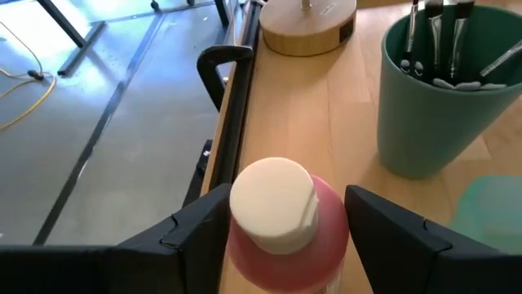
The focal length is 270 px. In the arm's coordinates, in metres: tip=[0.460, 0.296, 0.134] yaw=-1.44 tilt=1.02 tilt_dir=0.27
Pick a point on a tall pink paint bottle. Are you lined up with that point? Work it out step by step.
Tall pink paint bottle: at (280, 224)
Going straight down, the gripper lands at: (287, 195)
Error right in the image ≈ 0.000 m
Error up in the image ≈ -0.021 m
Image right, in the arm's axes = (cos(yaw), sin(yaw)) = (cos(-1.44), sin(-1.44)) = (0.130, -0.991)
Image up, in the arm's axes = (-sin(yaw), cos(yaw)) = (0.991, 0.130)
Move = error right × image right + error up × image up = 0.000 × (0.130, -0.991) + (-0.021) × (0.991, 0.130) = (-0.021, -0.003) m
Goal = tip + move = (0.460, 0.296) + (-0.021, -0.003) = (0.439, 0.293) m
Distance to move = √((-0.021)² + (-0.003)²) = 0.021 m
Lined up (within 0.02 m)? 0.021 ≥ 0.02, so no
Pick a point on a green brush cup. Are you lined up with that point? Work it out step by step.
Green brush cup: at (443, 93)
Going straight down, the gripper lands at: (287, 195)
Error right in the image ≈ 0.086 m
Error up in the image ≈ 0.060 m
Image right, in the arm's axes = (cos(yaw), sin(yaw)) = (cos(-1.44), sin(-1.44)) = (0.130, -0.991)
Image up, in the arm's axes = (-sin(yaw), cos(yaw)) = (0.991, 0.130)
Move = error right × image right + error up × image up = 0.086 × (0.130, -0.991) + 0.060 × (0.991, 0.130) = (0.071, -0.077) m
Goal = tip + move = (0.460, 0.296) + (0.071, -0.077) = (0.531, 0.219) m
Distance to move = √(0.071² + (-0.077)²) = 0.105 m
Lined up (within 0.02 m)? 0.105 ≥ 0.02, so no
